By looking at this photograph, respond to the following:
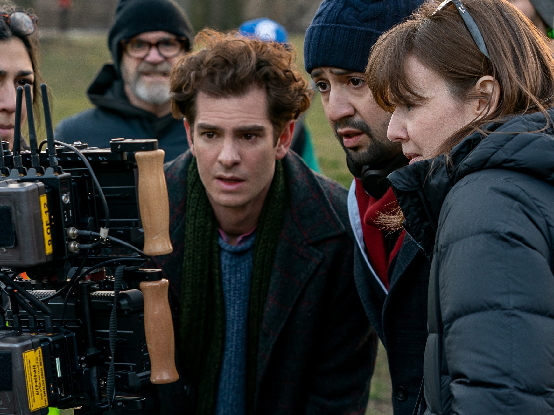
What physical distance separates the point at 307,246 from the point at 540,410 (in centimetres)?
140

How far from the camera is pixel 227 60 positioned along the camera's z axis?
276 centimetres

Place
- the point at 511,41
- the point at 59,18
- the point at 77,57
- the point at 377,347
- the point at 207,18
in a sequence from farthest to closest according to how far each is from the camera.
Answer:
the point at 59,18, the point at 77,57, the point at 207,18, the point at 377,347, the point at 511,41

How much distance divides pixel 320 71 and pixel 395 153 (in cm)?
37

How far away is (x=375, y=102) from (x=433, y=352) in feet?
3.23

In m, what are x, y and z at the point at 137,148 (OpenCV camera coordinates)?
(-0.34, -0.14, 1.88)

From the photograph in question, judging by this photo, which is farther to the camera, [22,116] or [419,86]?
[22,116]

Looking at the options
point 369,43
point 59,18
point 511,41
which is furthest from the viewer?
point 59,18

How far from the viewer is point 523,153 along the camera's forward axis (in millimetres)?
1517

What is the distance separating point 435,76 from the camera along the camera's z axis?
175cm

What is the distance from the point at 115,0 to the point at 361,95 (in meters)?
31.1

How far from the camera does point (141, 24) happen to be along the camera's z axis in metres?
4.55

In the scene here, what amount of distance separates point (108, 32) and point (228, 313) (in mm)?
2521

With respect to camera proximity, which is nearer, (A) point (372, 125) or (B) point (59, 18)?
(A) point (372, 125)

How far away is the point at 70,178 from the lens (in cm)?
181

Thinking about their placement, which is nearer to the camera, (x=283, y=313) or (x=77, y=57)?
(x=283, y=313)

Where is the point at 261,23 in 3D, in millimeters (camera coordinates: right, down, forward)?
(-146, -1673, 7102)

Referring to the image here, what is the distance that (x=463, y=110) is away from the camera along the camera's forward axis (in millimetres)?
1743

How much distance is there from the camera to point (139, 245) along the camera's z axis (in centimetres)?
190

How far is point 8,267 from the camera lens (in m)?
1.77

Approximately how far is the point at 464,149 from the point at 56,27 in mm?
31759

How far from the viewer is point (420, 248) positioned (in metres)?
2.10

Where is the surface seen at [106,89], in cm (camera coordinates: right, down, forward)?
(-105, -73, 480)
